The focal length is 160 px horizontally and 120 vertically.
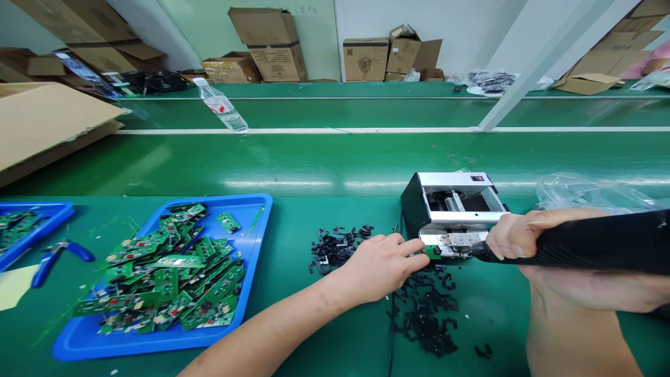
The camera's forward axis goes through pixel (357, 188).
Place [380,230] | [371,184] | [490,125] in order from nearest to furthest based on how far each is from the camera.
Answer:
[380,230] → [371,184] → [490,125]

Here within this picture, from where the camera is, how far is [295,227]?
398mm

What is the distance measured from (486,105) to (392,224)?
1.18 m

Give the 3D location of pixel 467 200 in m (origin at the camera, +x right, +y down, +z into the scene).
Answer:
(0.233, 0.035, 0.347)

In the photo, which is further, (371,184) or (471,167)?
(471,167)

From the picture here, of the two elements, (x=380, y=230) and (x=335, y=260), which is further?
(x=380, y=230)

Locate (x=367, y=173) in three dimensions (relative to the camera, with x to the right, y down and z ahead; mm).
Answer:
(31, -62, 513)

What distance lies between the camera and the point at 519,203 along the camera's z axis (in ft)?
1.40

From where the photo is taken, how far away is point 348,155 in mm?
577

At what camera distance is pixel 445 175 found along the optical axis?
0.975 feet

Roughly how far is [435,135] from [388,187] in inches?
15.96

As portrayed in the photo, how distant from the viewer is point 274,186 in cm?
48.0

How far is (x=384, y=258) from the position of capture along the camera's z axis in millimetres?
215

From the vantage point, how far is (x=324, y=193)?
0.46 m

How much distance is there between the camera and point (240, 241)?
0.37m

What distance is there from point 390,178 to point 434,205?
0.17m

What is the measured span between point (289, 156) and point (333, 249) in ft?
1.43

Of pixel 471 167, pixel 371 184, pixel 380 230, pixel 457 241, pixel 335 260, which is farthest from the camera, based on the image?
pixel 471 167

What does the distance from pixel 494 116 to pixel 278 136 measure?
83.3 centimetres

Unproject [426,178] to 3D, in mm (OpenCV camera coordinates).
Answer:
(124, -24, 296)

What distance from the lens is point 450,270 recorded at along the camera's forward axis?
327mm

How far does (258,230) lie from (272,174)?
24.5cm

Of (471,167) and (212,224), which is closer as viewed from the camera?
(212,224)
